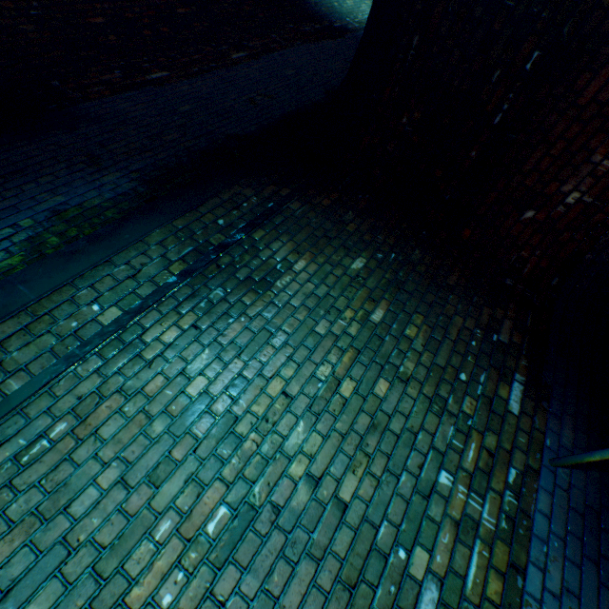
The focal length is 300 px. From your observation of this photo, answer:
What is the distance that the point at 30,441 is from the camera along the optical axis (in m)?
1.52

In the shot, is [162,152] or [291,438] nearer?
[291,438]

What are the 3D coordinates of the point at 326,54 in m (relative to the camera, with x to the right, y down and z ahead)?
(0.41, -4.54, 5.54)

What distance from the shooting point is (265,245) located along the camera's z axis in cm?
258

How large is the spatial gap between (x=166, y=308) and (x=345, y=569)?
1.79 meters

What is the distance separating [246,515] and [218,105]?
4.25 m

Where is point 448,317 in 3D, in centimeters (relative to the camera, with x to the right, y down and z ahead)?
(118, 11, 249)

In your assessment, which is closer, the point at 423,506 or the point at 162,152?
the point at 423,506

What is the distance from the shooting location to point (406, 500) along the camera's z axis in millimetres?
1679

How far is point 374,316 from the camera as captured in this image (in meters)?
2.36

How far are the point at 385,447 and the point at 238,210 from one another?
7.33ft

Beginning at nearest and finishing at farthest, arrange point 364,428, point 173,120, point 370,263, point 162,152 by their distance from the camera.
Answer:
1. point 364,428
2. point 370,263
3. point 162,152
4. point 173,120

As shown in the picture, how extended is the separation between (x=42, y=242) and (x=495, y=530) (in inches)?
135

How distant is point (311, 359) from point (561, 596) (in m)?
1.77

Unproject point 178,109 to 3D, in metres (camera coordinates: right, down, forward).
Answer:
(-1.46, -2.26, 3.53)

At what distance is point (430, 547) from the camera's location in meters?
1.58

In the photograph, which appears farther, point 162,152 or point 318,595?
point 162,152

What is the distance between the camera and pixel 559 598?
1.55m

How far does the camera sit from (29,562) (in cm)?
126

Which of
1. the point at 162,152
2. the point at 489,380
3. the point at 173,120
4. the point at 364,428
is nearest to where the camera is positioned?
the point at 364,428

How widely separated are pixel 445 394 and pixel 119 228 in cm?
271

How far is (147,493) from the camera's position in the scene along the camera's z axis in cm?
149

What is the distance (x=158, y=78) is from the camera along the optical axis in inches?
150
